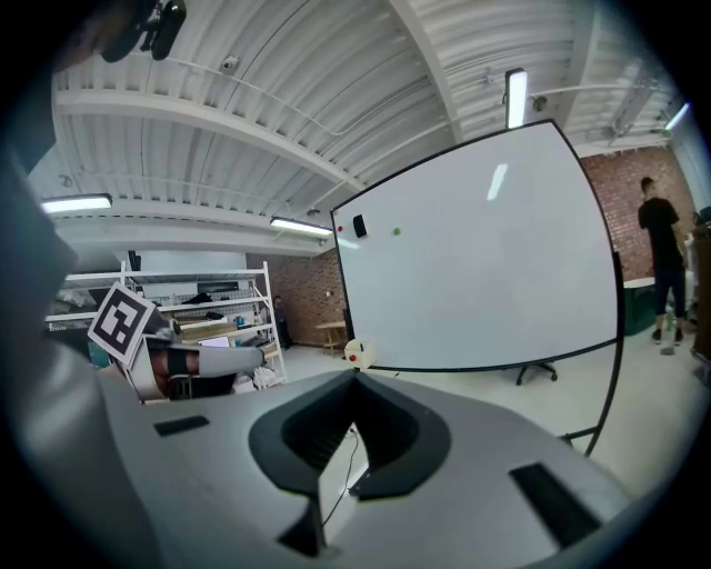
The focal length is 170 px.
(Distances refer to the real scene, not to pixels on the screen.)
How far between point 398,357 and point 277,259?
5.325 meters

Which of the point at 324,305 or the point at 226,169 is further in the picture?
the point at 324,305

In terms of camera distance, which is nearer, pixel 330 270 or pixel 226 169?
pixel 226 169

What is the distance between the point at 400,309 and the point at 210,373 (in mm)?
698

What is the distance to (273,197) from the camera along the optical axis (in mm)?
2387

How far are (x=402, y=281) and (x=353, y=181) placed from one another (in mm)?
2246

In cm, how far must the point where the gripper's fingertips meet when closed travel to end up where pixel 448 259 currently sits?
63.9

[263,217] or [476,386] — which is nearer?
[476,386]

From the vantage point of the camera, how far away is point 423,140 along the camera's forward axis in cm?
176.2

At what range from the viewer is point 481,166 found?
1.613 ft

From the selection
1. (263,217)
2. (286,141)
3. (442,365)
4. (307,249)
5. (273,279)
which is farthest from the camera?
(273,279)

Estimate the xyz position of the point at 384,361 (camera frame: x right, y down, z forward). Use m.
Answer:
(0.148, 0.390, 0.784)

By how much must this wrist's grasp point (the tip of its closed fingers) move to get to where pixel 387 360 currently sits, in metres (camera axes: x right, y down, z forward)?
(0.164, 0.328, 0.671)

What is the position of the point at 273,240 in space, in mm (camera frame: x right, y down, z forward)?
(-1692, -891, 3241)

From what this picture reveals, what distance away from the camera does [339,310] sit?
3.872 m

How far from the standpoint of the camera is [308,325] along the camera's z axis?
4.516 metres

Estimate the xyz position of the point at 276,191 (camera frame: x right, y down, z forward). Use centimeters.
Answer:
(-123.0, -142.8, 228.5)

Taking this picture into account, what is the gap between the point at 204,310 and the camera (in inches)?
73.49

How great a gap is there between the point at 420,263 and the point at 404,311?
0.718 feet

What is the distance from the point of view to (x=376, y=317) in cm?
80.6

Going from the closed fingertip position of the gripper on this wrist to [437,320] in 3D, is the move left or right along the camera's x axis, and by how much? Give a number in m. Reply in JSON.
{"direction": "right", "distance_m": 0.343}

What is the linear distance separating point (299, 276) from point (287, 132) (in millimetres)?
3610

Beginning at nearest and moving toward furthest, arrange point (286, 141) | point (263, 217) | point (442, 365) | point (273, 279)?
point (442, 365) < point (286, 141) < point (263, 217) < point (273, 279)

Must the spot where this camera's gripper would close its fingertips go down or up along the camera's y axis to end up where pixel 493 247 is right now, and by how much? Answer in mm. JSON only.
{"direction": "up", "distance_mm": 185}

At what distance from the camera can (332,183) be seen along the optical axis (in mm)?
2432

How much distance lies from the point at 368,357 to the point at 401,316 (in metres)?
0.252

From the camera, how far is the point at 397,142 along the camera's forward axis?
1.781 m
